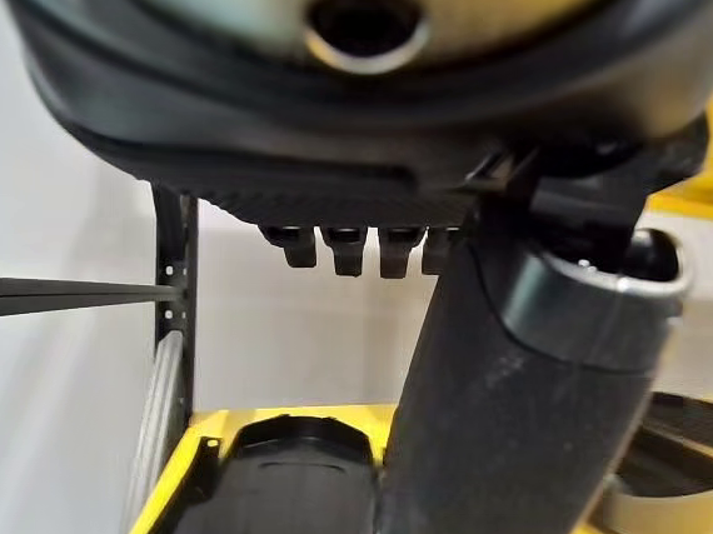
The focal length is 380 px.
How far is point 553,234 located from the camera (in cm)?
6.6

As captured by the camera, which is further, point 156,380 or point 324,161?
point 156,380

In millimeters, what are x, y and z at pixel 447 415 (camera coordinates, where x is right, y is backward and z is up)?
(19, -75, -31)

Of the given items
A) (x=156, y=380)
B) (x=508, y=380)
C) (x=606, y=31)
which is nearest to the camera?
(x=606, y=31)

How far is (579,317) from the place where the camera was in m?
0.06

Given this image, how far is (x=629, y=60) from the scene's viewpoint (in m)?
0.05

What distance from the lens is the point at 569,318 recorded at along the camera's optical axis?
62 mm

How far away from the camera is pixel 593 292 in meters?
0.06

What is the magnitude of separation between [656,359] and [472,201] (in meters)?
0.04

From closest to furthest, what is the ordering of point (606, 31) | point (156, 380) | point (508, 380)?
point (606, 31) < point (508, 380) < point (156, 380)

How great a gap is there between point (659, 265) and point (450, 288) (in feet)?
0.12

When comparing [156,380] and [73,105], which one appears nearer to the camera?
[73,105]

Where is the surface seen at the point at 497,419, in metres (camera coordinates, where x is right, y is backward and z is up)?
(0.027, -0.070, -0.030)

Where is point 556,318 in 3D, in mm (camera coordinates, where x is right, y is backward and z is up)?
(34, -63, -9)

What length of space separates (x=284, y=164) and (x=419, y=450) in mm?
64

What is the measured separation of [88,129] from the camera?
0.06m

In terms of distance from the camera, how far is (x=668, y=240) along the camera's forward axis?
6.7cm

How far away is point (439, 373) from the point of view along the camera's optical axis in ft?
0.25

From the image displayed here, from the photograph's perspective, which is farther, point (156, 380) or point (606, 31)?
point (156, 380)

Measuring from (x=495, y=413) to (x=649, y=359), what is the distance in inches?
1.10

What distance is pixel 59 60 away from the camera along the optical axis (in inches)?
2.05

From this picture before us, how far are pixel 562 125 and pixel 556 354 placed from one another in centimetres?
3.8

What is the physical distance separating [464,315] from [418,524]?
48mm
